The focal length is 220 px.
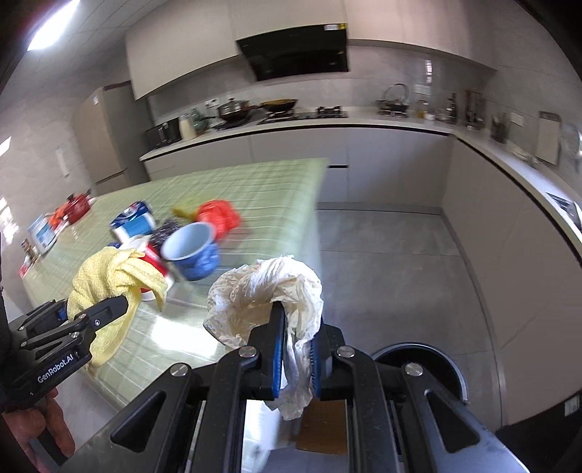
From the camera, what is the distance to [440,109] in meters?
1.379

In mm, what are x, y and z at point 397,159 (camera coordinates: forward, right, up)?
(1456, 787, 696)

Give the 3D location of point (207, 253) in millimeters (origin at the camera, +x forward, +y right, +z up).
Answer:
(283, -113, -3)

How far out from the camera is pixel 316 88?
163.0cm

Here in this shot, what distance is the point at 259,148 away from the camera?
5.327 ft

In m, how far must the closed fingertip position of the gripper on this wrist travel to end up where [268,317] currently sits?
0.022

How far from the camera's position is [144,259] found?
0.250 m

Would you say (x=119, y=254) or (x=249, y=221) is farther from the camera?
(x=249, y=221)

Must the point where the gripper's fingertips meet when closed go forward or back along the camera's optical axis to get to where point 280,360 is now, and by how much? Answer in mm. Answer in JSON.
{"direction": "back", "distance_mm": 56}

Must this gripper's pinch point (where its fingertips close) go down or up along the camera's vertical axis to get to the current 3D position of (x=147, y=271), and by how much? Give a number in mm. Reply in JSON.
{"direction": "up", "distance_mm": 21}

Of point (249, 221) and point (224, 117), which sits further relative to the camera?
point (224, 117)

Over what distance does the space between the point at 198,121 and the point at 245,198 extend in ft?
6.278

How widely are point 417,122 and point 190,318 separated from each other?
1.800m

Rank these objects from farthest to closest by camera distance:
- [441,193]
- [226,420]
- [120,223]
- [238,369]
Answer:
[441,193] > [120,223] > [238,369] > [226,420]

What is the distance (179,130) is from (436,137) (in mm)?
2253

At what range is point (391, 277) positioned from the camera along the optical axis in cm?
129.4

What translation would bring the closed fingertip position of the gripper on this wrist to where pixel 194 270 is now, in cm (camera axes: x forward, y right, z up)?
(15.2, -13.4, 1.1)

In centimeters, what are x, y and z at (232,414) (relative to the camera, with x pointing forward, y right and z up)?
(4.6, -1.6, -4.3)

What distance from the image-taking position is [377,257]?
4.718ft

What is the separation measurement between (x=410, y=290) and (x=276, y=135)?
1425 mm

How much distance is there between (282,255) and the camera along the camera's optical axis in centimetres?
31.6

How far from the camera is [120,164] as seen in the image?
5.449 ft

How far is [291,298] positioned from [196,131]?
2.214m

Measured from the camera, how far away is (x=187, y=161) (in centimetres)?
179.1

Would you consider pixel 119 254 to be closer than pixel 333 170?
Yes

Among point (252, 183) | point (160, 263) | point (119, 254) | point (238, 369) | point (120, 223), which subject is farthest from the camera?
point (252, 183)

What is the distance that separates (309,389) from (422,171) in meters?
1.834
